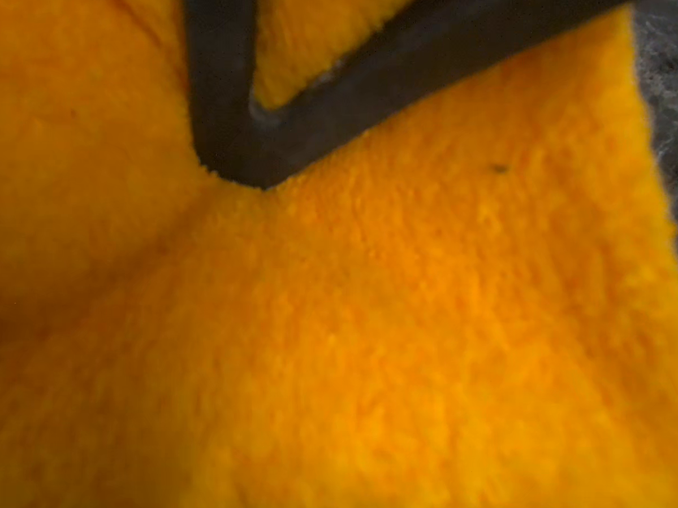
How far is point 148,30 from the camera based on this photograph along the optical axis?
2.11 inches

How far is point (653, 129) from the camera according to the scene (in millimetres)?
239

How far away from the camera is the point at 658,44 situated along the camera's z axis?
0.265m

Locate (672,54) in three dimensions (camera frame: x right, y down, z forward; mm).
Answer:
(200, -115, 263)

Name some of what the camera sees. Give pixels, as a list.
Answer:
- cloth [333,317]

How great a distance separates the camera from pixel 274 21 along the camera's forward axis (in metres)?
0.049

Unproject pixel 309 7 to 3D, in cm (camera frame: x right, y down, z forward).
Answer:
(-0.4, -3.0, 4.8)

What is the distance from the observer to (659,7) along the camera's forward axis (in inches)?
10.89

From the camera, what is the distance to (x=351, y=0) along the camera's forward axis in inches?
1.86

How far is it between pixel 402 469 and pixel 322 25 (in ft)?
0.164

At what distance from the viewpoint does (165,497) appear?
0.125 feet

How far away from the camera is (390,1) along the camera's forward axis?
1.86 inches
